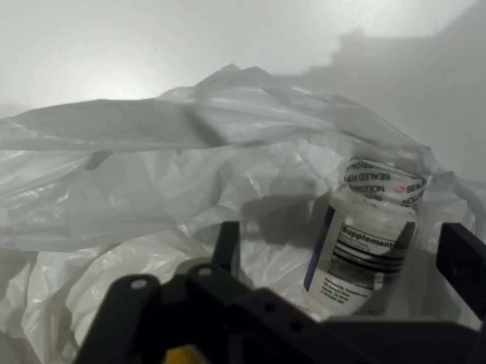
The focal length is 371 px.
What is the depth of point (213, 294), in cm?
10.3
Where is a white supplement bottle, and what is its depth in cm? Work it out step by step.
Location: (359, 242)
Edges: (322, 230), (405, 256)
Size in pixels = sqrt((405 - 322)^2 + (256 - 230)^2) = 87 px
Physical size: about 4.2 cm
Distance = focal length * physical size / size in pixels = 371 * 4.2 / 87 = 17.9 cm
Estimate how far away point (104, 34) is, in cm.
20.0
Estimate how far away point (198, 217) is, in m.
0.189
